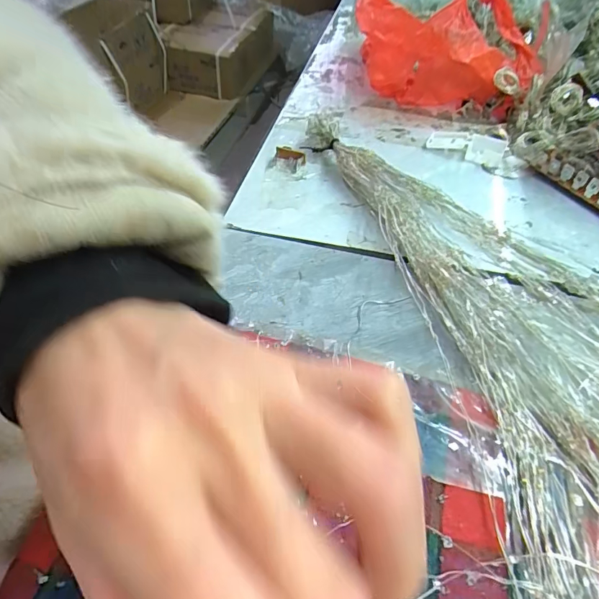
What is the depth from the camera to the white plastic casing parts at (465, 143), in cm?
31.2
